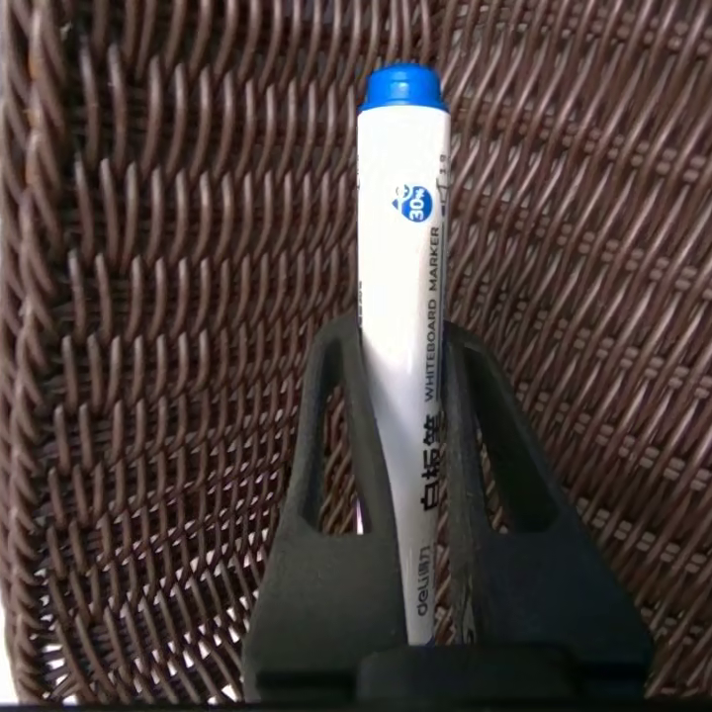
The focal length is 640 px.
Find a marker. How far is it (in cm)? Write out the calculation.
Location: (403, 296)
Opposite edges: (364, 354), (440, 354)
Size in the image = 440 - 364 = 76 px
Actual size ≈ 1.5 cm
Distance = focal length × actual size / size in the image = 640 × 1.5 / 76 = 12.6 cm
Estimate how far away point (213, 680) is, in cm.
21.8
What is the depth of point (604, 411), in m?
0.158
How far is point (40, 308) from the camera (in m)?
0.134
